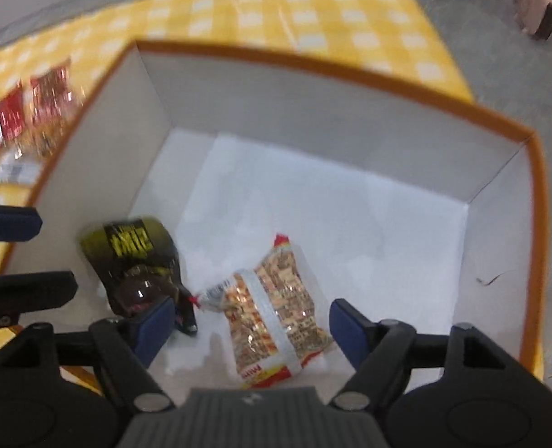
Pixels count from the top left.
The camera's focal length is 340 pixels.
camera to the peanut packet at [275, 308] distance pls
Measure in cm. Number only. 22.3
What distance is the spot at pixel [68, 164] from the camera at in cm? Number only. 19.9
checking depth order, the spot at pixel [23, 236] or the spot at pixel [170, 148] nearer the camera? spot at pixel [23, 236]
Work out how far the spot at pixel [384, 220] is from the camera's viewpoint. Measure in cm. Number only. 28.0
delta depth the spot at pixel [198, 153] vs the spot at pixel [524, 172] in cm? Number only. 12.5
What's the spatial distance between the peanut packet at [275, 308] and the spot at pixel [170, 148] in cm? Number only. 18.6
